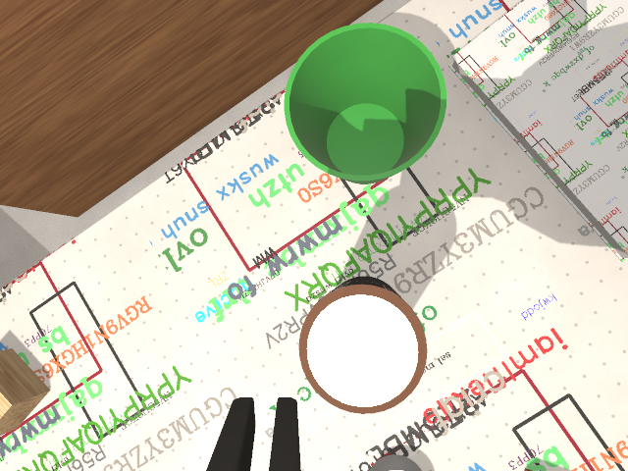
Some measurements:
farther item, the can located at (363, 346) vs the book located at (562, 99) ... book
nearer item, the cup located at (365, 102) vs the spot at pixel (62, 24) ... cup located at (365, 102)
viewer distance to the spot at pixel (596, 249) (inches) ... 12
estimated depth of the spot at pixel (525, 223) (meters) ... 0.30
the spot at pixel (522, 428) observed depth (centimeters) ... 29
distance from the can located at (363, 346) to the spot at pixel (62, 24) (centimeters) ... 62
